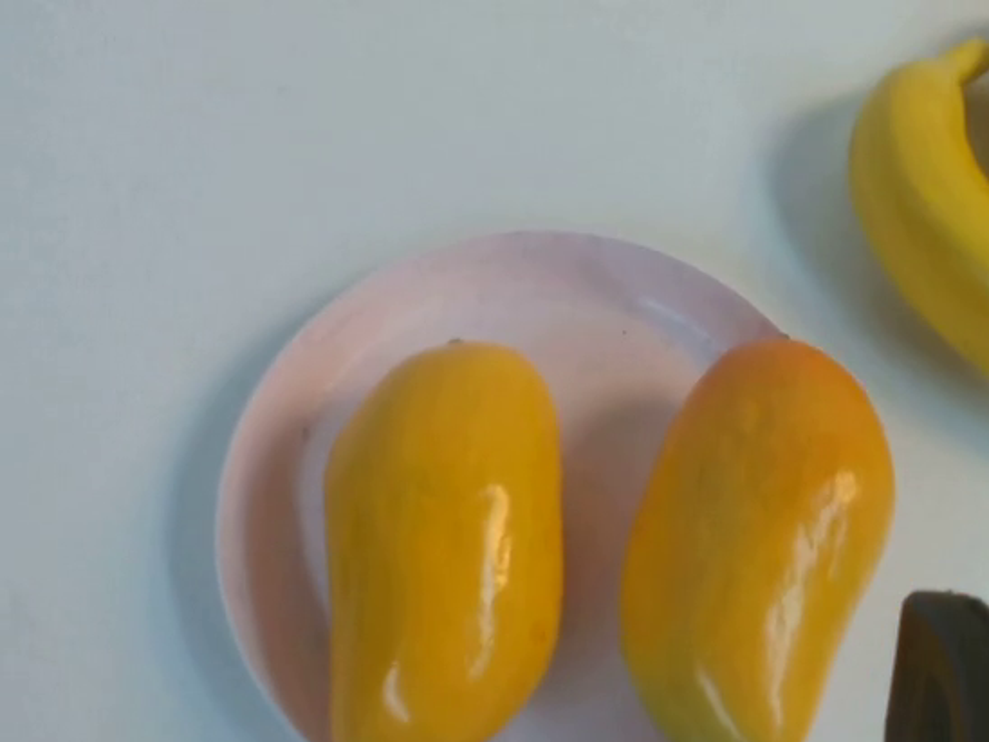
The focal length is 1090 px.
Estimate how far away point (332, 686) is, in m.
0.282
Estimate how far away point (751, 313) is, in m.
0.345
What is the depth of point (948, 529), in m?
0.336
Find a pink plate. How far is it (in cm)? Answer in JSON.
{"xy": [619, 324], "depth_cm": 35.8}
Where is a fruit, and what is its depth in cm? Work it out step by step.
Position in the image: (767, 504)
Edges: (672, 741), (829, 358)
Size in pixels = √((829 − 672)² + (741 − 358)²) = 414 px
Actual size ≈ 10.5 cm
Distance = focal length × actual size ÷ size in pixels = 1090 × 10.5 ÷ 414 = 27.6 cm
